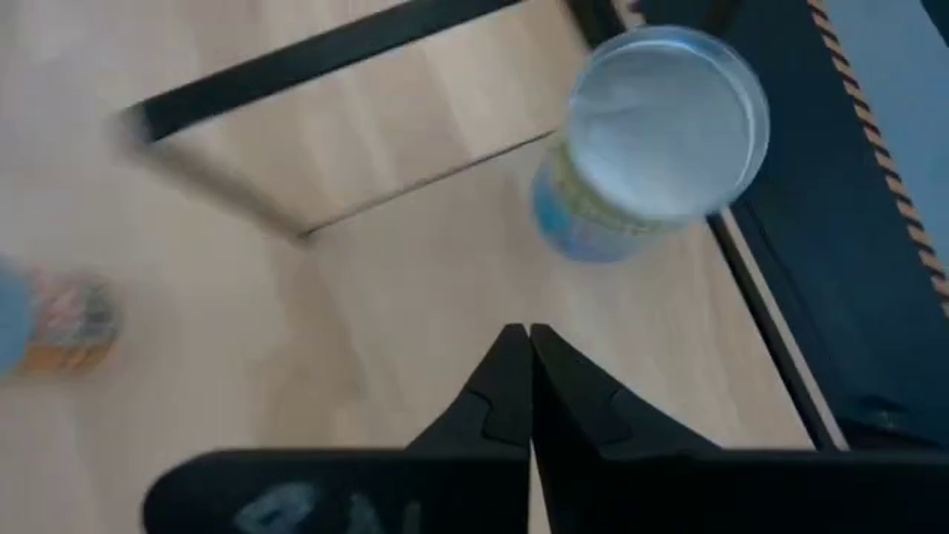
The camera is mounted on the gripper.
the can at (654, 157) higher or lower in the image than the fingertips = Higher
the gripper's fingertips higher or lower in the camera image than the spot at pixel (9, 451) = Higher
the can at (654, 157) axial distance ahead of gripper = 6.5 cm
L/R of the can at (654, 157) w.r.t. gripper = Right
